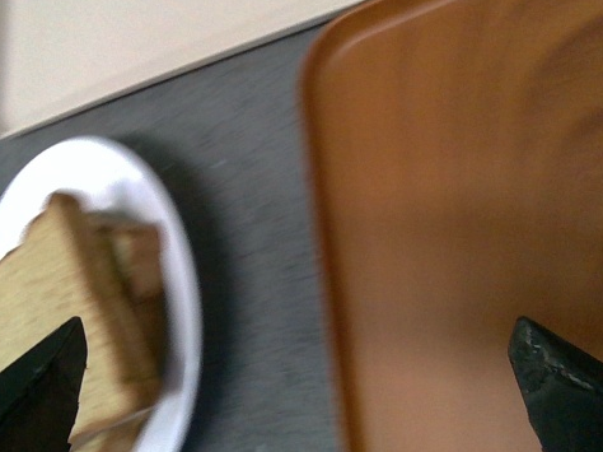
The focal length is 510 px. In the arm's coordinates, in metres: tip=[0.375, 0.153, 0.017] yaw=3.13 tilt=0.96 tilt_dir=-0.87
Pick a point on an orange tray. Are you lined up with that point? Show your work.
Orange tray: at (477, 102)
Spot straight below the gripper: (478, 315)
Offset right in the image: about 0.005 m
Offset up in the image: about 0.078 m
Image right, in the arm's axes = (cos(yaw), sin(yaw)) = (cos(3.13), sin(3.13)) = (-1.000, 0.012)
Image up, in the arm's axes = (-sin(yaw), cos(yaw)) = (-0.012, -1.000)
Move = offset right * image right + offset up * image up = 0.005 * (-1.000, 0.012) + 0.078 * (-0.012, -1.000) = (-0.006, -0.078) m
Goal = tip + move = (0.375, 0.153) + (-0.006, -0.078) = (0.369, 0.075) m
Length of the move = sqrt((-0.006)^2 + (-0.078)^2) = 0.078 m
Lined up (within 0.02 m)? 0.078 >= 0.02, so no
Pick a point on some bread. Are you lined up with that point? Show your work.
Bread: at (59, 276)
Spot straight below the gripper: (478, 315)
Offset right in the image: about -0.155 m
Offset up in the image: about 0.012 m
Image right, in the arm's axes = (cos(yaw), sin(yaw)) = (cos(3.13), sin(3.13)) = (-1.000, 0.012)
Image up, in the arm's axes = (-sin(yaw), cos(yaw)) = (-0.012, -1.000)
Move = offset right * image right + offset up * image up = -0.155 * (-1.000, 0.012) + 0.012 * (-0.012, -1.000) = (0.155, -0.014) m
Goal = tip + move = (0.375, 0.153) + (0.155, -0.014) = (0.530, 0.139) m
Length of the move = sqrt(0.155^2 + (-0.014)^2) = 0.156 m
Lined up (within 0.02 m)? 0.156 >= 0.02, so no
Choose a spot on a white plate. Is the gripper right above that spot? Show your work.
White plate: at (93, 168)
Spot straight below the gripper: (478, 315)
Offset right in the image: about -0.193 m
Offset up in the image: about 0.076 m
Image right, in the arm's axes = (cos(yaw), sin(yaw)) = (cos(3.13), sin(3.13)) = (-1.000, 0.012)
Image up, in the arm's axes = (-sin(yaw), cos(yaw)) = (-0.012, -1.000)
Move = offset right * image right + offset up * image up = -0.193 * (-1.000, 0.012) + 0.076 * (-0.012, -1.000) = (0.192, -0.078) m
Goal = tip + move = (0.375, 0.153) + (0.192, -0.078) = (0.567, 0.075) m
Length of the move = sqrt(0.192^2 + (-0.078)^2) = 0.207 m
Lined up (within 0.02 m)? 0.207 >= 0.02, so no
